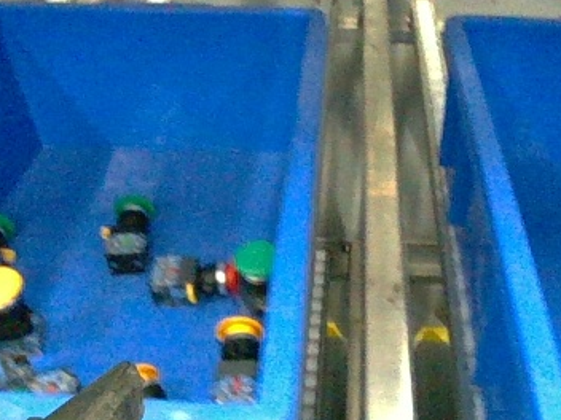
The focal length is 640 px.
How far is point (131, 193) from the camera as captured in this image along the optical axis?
710 millimetres

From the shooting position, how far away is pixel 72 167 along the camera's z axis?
0.758m

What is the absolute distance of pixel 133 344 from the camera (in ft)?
1.746

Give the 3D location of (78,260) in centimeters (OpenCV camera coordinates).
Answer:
(-19.1, 4.8, 62.2)

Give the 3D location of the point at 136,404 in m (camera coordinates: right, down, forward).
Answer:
(-0.022, 0.030, 0.099)

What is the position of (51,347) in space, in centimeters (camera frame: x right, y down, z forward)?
(-18.6, 11.3, 53.2)

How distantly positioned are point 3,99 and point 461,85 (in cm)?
48.2

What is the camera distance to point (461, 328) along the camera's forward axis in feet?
1.637

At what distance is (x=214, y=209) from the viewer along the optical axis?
2.237 feet

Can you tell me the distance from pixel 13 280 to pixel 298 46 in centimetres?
37.6

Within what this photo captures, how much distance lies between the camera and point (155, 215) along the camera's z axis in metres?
0.676

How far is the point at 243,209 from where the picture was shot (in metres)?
0.681

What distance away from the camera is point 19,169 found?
2.426 feet

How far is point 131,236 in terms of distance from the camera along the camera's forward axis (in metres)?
0.620

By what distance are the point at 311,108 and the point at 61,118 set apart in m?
0.371

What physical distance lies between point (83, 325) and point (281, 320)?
26.1 centimetres

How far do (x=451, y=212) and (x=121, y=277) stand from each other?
31.0cm
